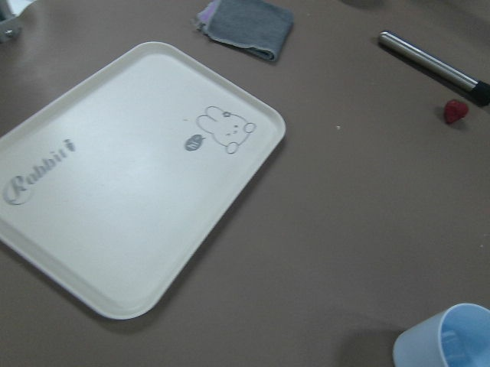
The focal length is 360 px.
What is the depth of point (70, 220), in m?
0.337
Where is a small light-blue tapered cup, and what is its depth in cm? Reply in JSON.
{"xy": [453, 338], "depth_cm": 32.8}
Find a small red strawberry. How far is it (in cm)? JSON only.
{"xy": [455, 110], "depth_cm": 52.2}
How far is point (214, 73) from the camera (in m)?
0.463
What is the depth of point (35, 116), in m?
0.375
